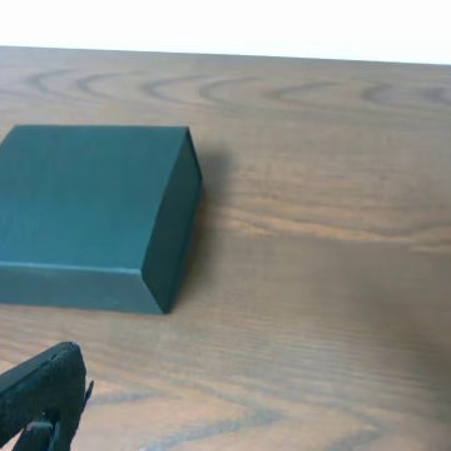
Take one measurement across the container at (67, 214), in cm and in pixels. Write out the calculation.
Physical size ≈ 19.1 cm
Edge pixels: (53, 305), (65, 125)
Size in pixels = √((65 - 53)² + (305 - 125)²) = 180 px
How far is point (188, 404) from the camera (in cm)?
34.4
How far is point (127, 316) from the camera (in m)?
0.396
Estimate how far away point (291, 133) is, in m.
0.540
